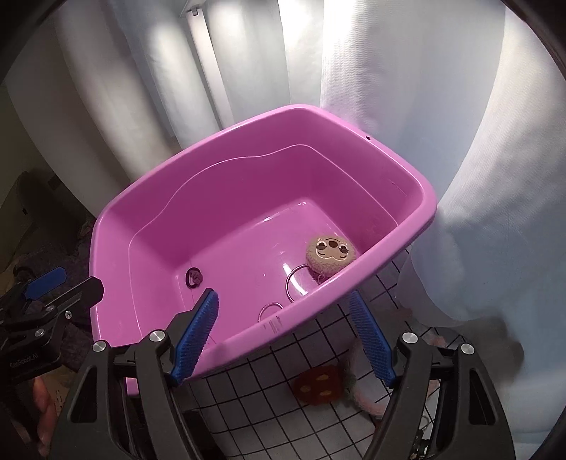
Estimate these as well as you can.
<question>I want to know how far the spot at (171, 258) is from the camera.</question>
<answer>34.7 cm</answer>
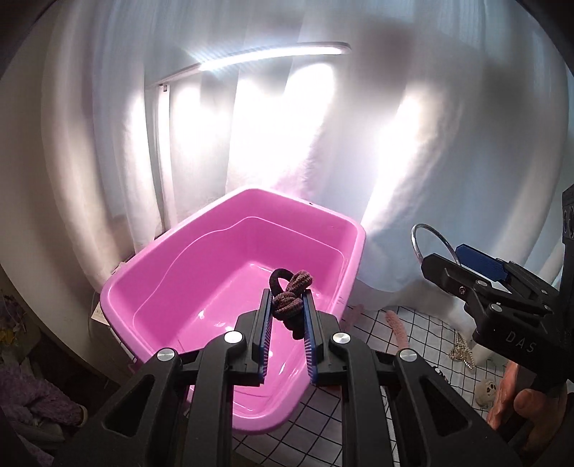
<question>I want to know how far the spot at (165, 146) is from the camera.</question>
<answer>37.5 cm</answer>
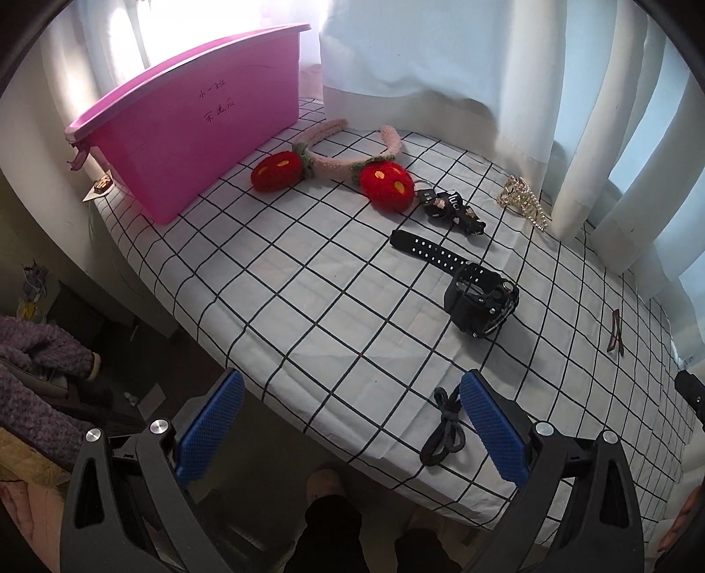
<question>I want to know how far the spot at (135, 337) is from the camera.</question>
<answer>97.5 cm</answer>
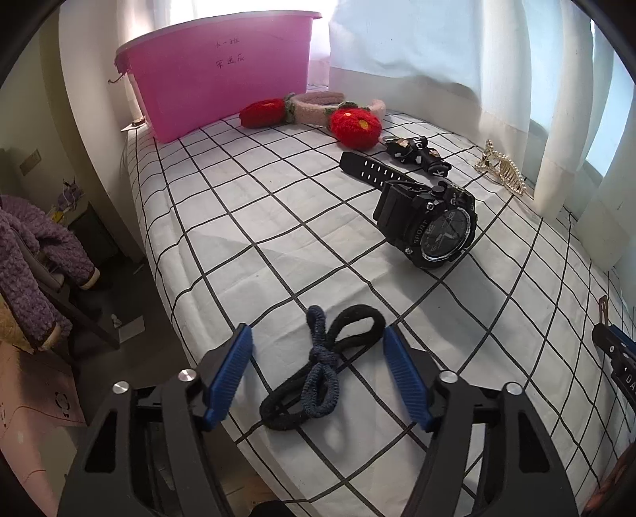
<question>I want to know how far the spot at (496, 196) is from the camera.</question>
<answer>20.3 cm</answer>
